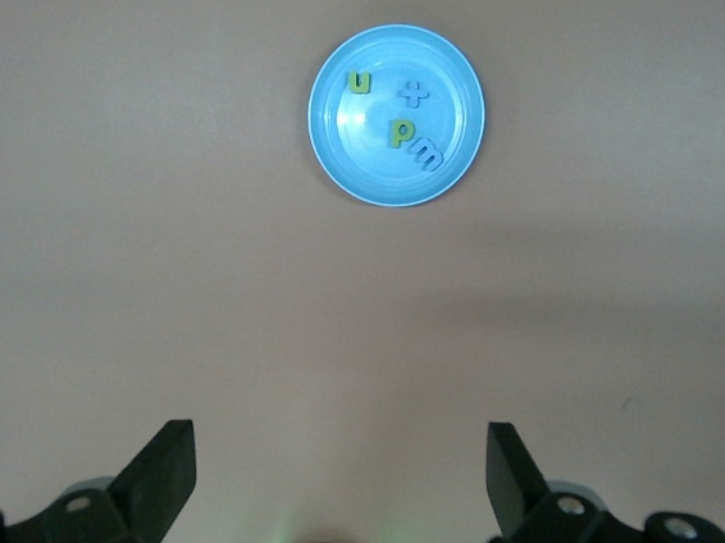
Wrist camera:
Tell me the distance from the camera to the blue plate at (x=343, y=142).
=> 586 mm.
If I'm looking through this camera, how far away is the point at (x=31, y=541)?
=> 102 mm.
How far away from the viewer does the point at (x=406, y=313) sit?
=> 634 mm.
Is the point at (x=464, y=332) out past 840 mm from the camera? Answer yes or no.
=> No.
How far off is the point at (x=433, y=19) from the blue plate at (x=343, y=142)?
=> 172 mm.
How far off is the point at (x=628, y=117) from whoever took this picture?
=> 570 mm.
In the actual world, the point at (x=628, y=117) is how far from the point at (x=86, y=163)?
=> 653 mm.
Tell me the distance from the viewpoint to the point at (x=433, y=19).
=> 556 mm.
